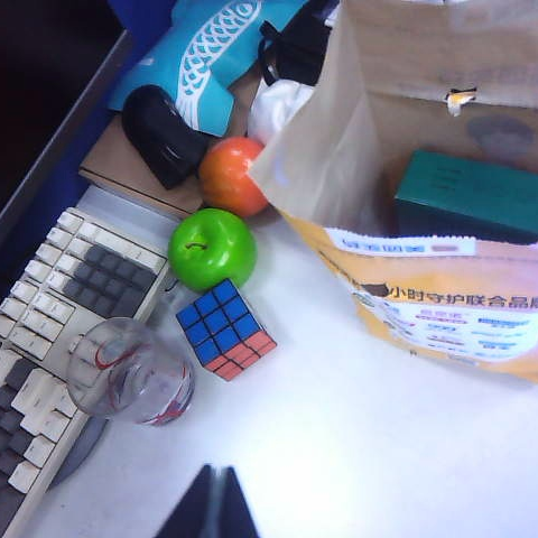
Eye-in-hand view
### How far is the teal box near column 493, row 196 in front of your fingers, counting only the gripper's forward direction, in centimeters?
Something like 22.6 cm.

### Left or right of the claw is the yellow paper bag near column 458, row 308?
Confirmed: right.

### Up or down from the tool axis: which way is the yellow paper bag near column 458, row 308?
Shift down.

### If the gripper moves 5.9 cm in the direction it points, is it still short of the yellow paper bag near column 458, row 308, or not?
Yep

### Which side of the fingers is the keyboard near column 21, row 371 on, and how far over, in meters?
Maybe 0.222 m left.

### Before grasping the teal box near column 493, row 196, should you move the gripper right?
Yep

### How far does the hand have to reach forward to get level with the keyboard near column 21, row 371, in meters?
0.303 m.

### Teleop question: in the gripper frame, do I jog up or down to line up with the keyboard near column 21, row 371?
Move the gripper down.

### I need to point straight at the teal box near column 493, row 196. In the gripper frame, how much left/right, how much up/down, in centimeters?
The gripper should go 14.3 cm right and 3.1 cm down.

